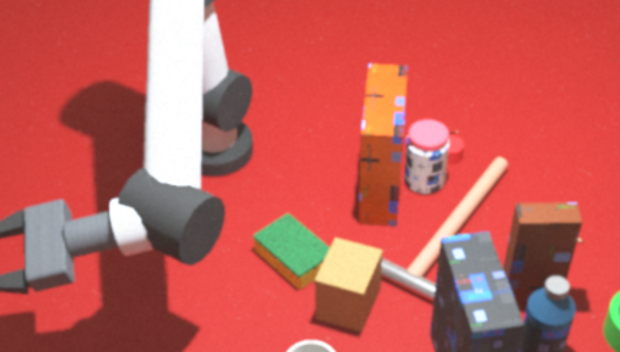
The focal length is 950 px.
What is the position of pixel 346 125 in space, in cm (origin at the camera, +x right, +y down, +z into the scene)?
(6.7, -9.1, 172.3)

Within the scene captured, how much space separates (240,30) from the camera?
1.941 metres

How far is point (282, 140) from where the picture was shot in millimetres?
1699

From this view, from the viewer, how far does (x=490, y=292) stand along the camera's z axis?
1.167m

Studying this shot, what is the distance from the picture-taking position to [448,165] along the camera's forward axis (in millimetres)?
1641

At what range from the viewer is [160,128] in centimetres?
125.7

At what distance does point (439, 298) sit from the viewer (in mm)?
1284

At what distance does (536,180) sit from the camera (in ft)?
5.283

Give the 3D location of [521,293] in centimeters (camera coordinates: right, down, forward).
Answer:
(31.5, 17.5, 139.8)

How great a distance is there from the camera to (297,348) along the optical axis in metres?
1.277

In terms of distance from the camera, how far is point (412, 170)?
1563 millimetres
